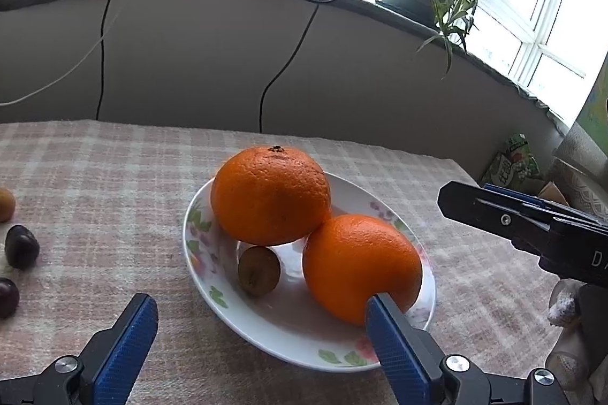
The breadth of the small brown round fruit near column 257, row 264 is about 1.0 in.
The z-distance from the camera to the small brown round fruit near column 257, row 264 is 7.6 in.
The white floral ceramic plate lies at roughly 7.1 in from the camera.
